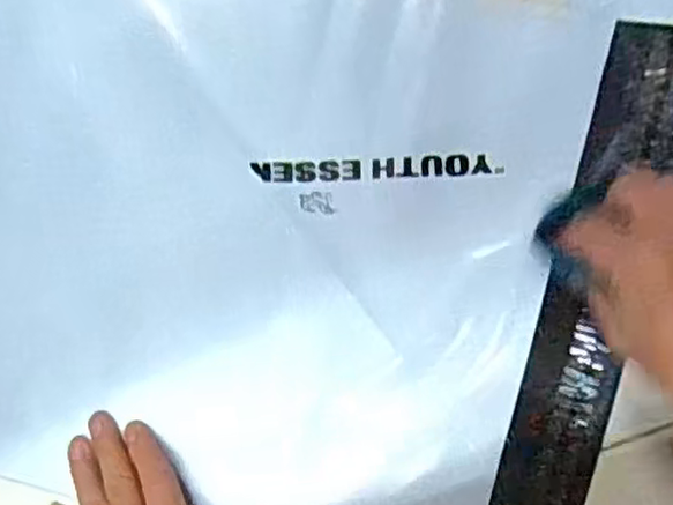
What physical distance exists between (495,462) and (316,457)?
105mm

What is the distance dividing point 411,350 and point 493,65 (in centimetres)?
16.7

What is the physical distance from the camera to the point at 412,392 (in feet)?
1.51

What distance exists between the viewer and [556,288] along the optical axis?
0.44 meters

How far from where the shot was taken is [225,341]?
1.535 ft

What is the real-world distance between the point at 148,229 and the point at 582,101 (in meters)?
0.26

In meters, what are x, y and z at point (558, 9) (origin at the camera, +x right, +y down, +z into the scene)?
(0.121, -0.130, 0.457)

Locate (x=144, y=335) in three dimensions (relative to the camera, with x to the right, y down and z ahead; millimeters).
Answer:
(-116, 51, 473)

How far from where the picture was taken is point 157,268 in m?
0.47

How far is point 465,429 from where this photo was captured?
45.1 cm

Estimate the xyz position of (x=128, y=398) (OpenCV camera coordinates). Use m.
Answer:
(-0.128, 0.090, 0.473)

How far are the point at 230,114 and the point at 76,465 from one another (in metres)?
0.23

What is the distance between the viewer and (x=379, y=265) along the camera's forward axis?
0.47 meters

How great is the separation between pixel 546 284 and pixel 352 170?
128mm

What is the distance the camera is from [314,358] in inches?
18.36

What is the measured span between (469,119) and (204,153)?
0.500 ft

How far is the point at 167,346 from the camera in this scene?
1.545ft

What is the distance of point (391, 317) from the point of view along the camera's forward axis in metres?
0.46
